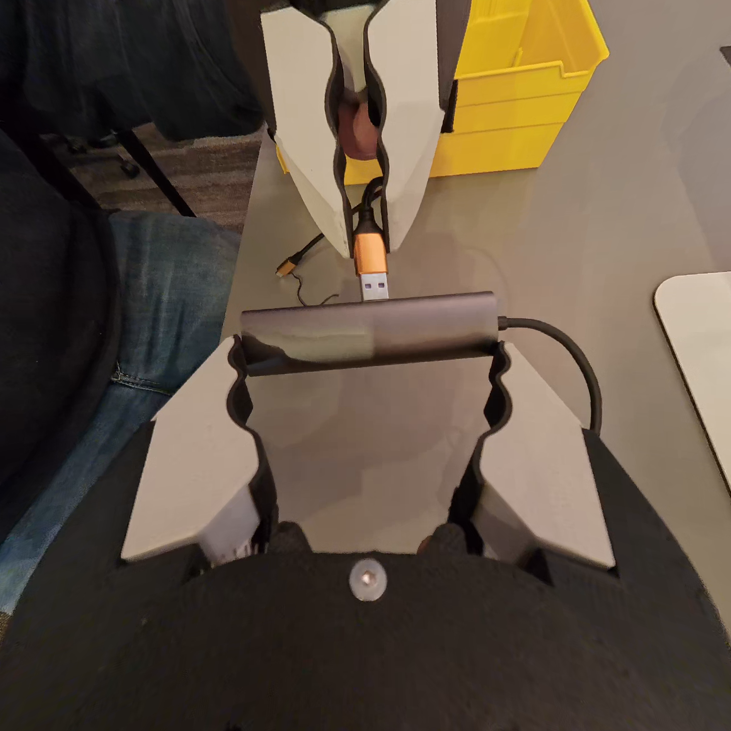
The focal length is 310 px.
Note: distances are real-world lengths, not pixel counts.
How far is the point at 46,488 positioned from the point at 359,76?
1.403ft

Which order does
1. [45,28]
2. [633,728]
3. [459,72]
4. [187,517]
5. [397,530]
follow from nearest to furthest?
[633,728]
[187,517]
[397,530]
[45,28]
[459,72]

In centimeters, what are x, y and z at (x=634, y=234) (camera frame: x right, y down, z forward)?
(26.3, -12.8, 30.4)

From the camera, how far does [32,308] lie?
27.2 cm

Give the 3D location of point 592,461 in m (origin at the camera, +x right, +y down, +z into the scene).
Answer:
(0.054, 0.023, 0.074)

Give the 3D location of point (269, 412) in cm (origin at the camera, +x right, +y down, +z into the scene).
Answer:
(-8.7, 4.3, 28.2)

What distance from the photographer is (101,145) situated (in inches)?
61.79

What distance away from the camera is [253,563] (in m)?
0.051

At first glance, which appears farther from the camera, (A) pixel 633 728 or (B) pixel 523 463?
(B) pixel 523 463

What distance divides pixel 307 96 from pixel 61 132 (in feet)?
1.306

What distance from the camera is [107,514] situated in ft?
0.204

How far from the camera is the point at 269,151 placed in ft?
1.336

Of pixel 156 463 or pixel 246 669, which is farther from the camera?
pixel 156 463

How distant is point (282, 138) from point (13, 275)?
294 mm

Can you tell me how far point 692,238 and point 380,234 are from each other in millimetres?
348

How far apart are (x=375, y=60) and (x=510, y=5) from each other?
41.2 cm

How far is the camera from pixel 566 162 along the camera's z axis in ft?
1.132

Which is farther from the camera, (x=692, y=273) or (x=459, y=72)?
(x=459, y=72)

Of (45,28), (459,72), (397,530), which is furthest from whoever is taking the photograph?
(459,72)

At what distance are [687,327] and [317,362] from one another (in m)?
0.321

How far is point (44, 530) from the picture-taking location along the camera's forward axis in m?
0.300

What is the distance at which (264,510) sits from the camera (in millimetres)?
74

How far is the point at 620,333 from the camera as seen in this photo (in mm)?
271
